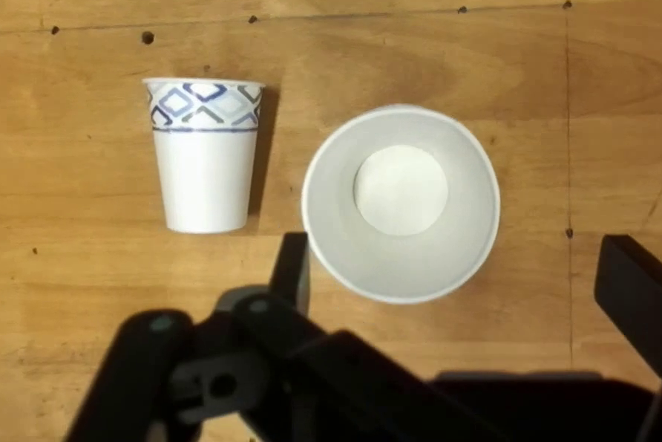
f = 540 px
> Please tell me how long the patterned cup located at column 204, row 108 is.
About 0.095 metres
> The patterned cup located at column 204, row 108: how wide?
About 0.059 metres
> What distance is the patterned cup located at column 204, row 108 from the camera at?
About 0.320 metres
